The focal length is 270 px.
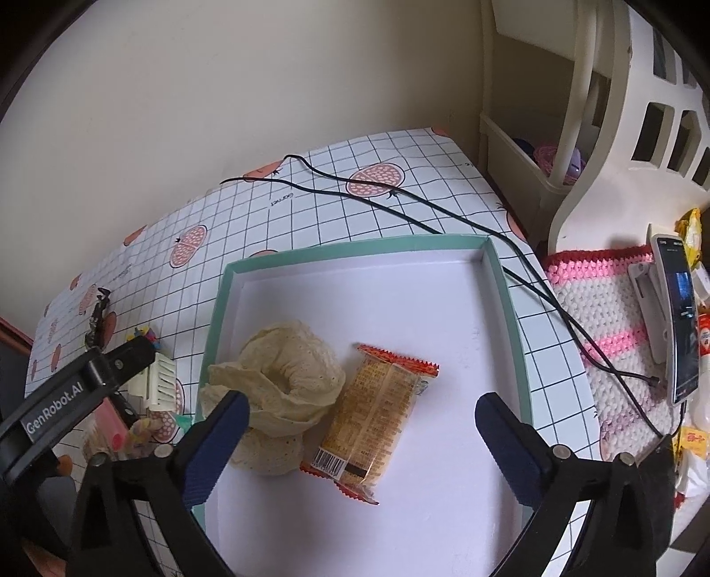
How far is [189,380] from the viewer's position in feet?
0.72

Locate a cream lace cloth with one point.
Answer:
(289, 377)

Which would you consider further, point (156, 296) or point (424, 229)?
point (156, 296)

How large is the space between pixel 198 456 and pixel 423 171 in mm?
328

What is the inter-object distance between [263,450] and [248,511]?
70 mm

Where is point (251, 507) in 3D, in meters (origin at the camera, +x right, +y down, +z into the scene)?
(-0.084, 0.151, 0.161)

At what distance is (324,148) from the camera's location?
1.125 ft

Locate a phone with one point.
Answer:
(679, 320)

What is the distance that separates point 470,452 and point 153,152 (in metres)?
0.57

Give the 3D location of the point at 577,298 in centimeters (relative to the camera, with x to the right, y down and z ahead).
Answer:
(19.9, -1.3, 19.1)

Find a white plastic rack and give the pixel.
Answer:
[598, 111]

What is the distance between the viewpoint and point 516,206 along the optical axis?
349mm

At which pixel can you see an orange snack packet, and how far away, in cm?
[377,417], 15.4 cm

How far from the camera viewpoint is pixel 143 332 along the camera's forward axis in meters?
0.22

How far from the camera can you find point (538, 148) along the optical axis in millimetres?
298

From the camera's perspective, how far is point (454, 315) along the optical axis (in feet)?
0.66

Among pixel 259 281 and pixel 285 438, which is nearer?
pixel 285 438

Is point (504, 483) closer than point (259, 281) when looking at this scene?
Yes

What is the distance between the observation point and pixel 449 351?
19.0 centimetres

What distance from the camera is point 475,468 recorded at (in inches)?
5.92

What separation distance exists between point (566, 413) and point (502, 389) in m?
0.06
